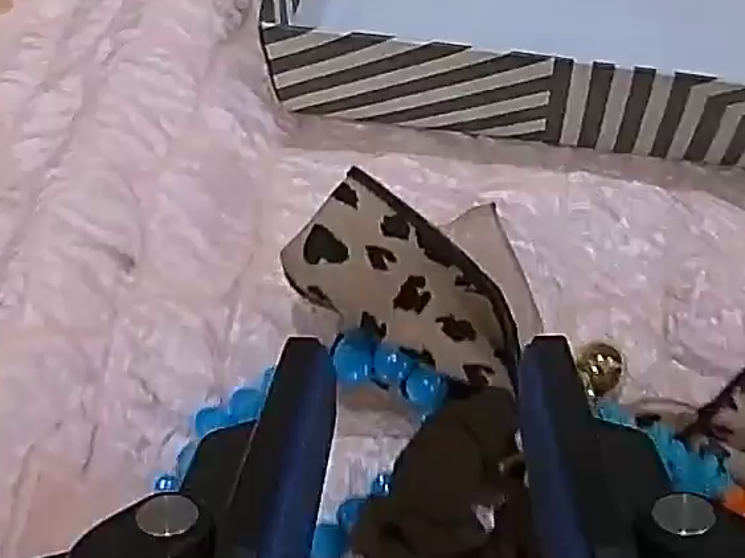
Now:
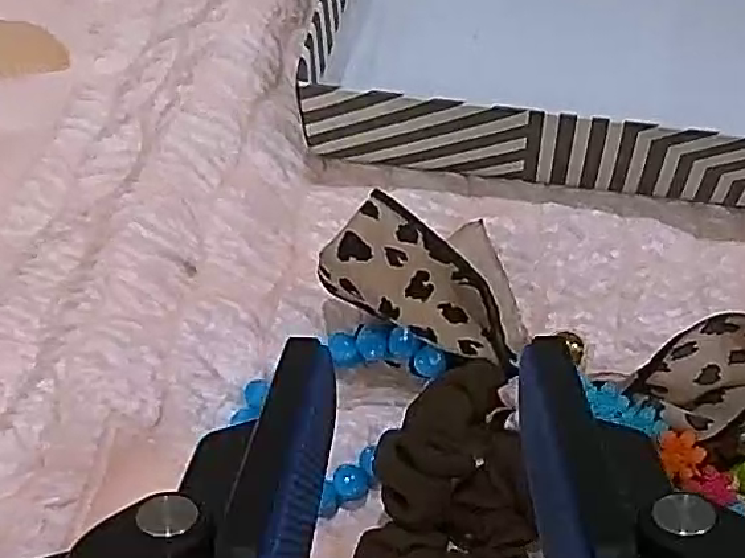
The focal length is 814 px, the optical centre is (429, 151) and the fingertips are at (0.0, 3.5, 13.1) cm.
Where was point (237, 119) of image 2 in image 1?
[192, 70]
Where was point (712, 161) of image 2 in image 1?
out of view
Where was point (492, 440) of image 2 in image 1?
[505, 493]
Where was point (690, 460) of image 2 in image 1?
out of view
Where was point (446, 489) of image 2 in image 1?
out of view
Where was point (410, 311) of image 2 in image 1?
[401, 327]
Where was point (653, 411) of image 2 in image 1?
[714, 461]
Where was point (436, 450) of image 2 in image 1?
[430, 523]
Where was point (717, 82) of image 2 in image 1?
out of view
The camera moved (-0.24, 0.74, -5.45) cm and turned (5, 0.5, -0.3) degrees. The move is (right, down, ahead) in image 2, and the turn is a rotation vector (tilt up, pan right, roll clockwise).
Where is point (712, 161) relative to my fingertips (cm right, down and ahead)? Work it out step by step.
Match in image 1: out of view, so can't triangulate
Estimated depth ≈ 25.1 cm
Right of the camera ≈ 9.1 cm
Down from the camera ≈ 0.3 cm
Offset = (right, down, depth) - fingertips = (9.1, 0.3, 25.1) - (0.0, 3.5, 13.1) = (9.1, -3.2, 12.0) cm
Would closing now pinch that exact spot? no
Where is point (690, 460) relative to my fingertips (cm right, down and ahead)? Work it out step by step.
Match in image 1: out of view, so can't triangulate
Estimated depth ≈ 18.1 cm
Right of the camera ≈ 6.3 cm
Down from the camera ≈ 7.5 cm
Offset = (right, down, depth) - fingertips = (6.3, 7.5, 18.1) - (0.0, 3.5, 13.1) = (6.3, 4.0, 5.0) cm
Would closing now pinch that exact spot? no
